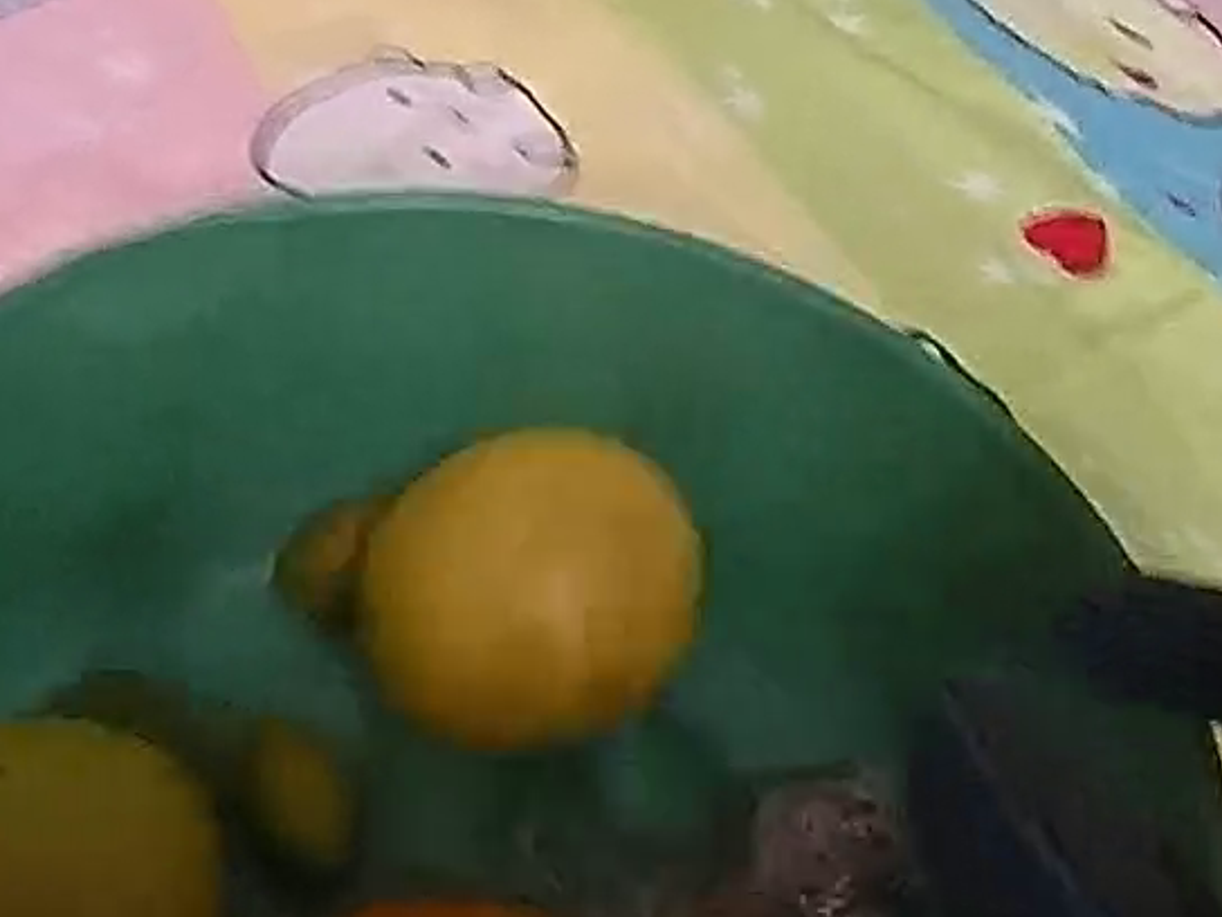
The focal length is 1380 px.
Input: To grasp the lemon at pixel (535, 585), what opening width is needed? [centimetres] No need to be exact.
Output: Roughly 6 cm
